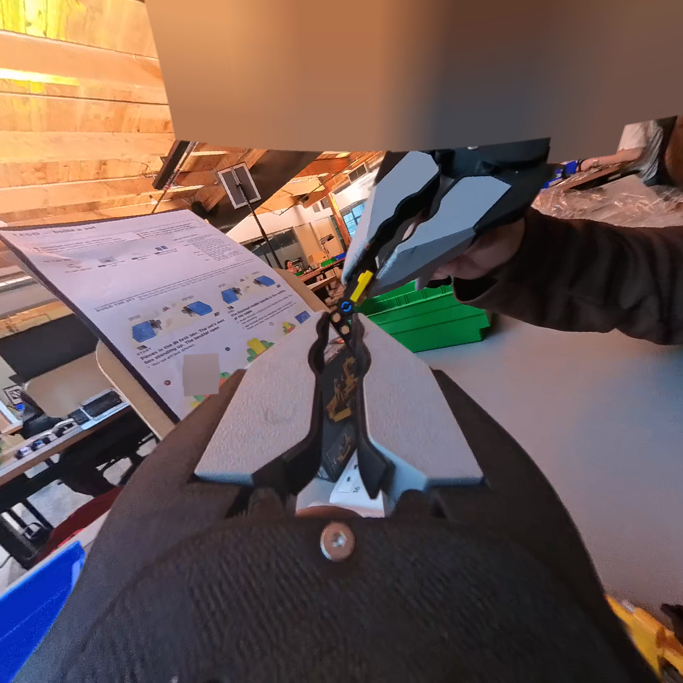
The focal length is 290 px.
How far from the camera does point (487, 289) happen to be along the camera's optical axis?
0.259m

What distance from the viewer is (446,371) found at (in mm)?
455

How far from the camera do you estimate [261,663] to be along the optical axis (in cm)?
3.8

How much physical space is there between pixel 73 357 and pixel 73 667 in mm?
1673

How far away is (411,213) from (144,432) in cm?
224.7

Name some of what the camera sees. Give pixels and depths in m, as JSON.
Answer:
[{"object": "small black beam", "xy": [342, 325], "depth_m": 0.143}, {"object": "printed poster board", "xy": [166, 295], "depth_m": 0.404}, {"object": "green bin", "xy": [425, 325], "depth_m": 0.524}, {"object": "dark set box", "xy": [342, 391], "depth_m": 0.357}]

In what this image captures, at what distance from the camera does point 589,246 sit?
23.9 cm

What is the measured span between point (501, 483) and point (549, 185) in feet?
9.668

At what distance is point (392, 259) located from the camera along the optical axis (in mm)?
144

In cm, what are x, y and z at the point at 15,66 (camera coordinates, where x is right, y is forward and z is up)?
(-254.5, 223.4, 214.6)

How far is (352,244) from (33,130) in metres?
5.078

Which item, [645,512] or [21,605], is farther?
[21,605]

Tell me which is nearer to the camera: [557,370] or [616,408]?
[616,408]

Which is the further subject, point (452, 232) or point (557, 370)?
point (557, 370)

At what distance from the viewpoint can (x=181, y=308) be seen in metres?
0.402

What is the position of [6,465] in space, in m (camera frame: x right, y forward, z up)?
(-1.408, 1.203, -0.521)

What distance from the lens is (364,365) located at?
0.104m

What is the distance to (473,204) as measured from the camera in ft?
0.506
